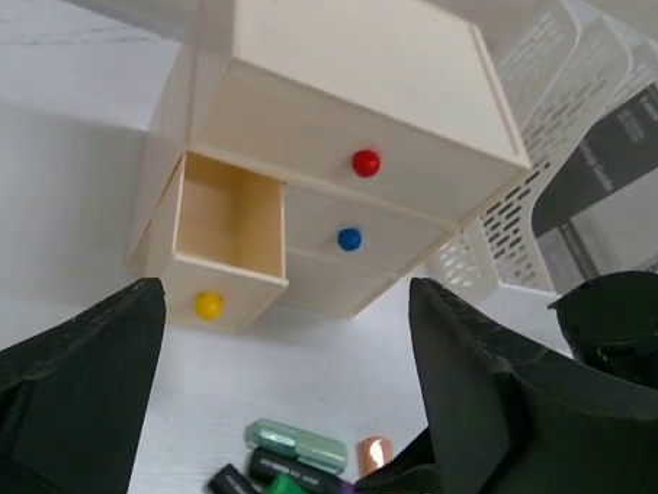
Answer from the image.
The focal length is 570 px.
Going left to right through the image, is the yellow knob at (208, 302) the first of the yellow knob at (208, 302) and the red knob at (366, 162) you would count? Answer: yes
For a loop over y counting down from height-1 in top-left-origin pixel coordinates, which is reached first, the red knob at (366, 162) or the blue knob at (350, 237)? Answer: the blue knob
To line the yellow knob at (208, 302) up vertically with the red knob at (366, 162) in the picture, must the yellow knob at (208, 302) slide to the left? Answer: no
